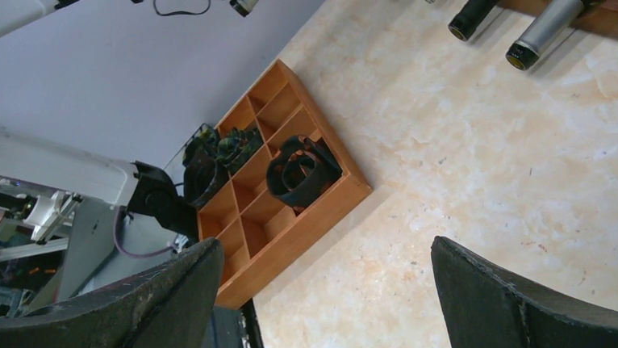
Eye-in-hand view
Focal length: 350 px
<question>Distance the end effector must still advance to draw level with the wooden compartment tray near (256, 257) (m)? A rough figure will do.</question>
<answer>0.14 m more.</answer>
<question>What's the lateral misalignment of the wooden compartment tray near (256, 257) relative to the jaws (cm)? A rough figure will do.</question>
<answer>10 cm to the left to line up with the wooden compartment tray near (256, 257).</answer>
